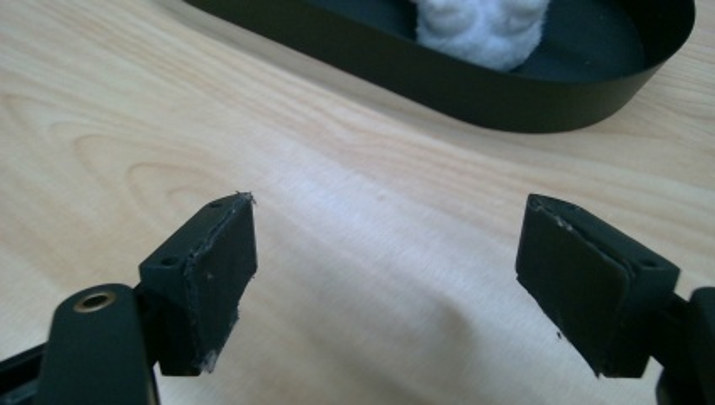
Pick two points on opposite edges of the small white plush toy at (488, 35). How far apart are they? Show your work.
Real size ≈ 5.1 cm
Opposite edges: (417, 35), (540, 35)
Size in pixels = 540 - 417 = 123 px
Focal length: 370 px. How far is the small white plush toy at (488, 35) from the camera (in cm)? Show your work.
Depth = focal length × real size / size in pixels = 370 × 5.1 / 123 = 15.3 cm
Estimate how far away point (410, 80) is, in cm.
15.9
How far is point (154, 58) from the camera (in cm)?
17.7
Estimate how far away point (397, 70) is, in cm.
15.8
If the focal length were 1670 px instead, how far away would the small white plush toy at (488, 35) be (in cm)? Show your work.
Depth = focal length × real size / size in pixels = 1670 × 5.1 / 123 = 69.2 cm
